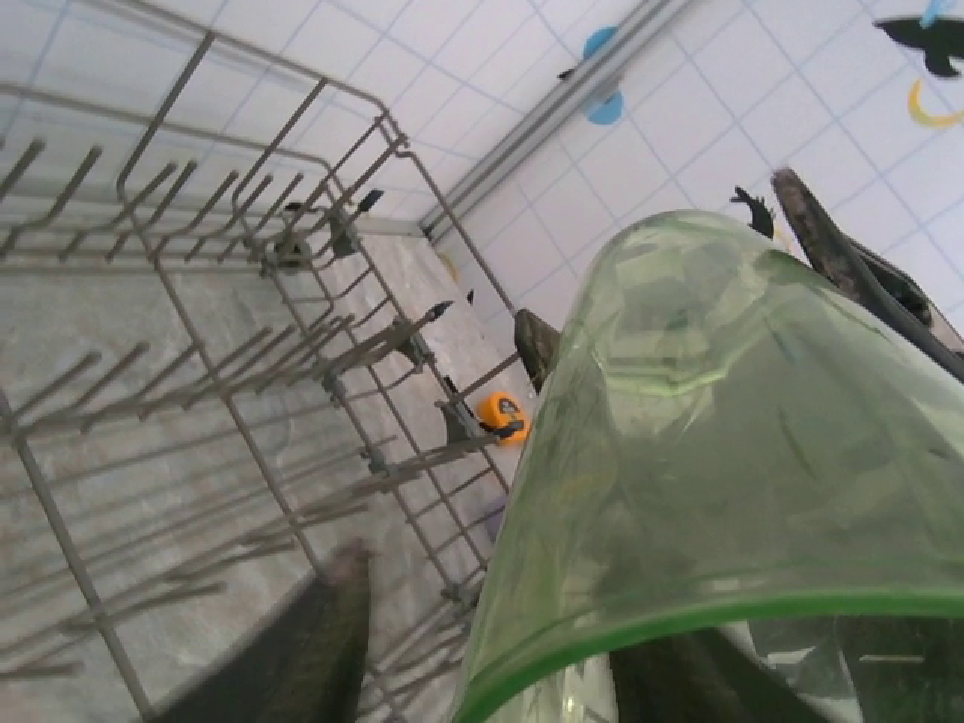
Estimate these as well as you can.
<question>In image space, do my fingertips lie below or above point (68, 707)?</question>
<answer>The fingertips appear above point (68, 707) in the frame.</answer>
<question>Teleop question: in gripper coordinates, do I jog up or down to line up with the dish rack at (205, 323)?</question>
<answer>It's down in the gripper's frame.</answer>
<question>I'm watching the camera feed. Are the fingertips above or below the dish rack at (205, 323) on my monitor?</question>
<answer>The fingertips appear below the dish rack at (205, 323) in the photo.</answer>
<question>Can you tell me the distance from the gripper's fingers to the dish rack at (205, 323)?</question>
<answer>Close to 386 millimeters.</answer>
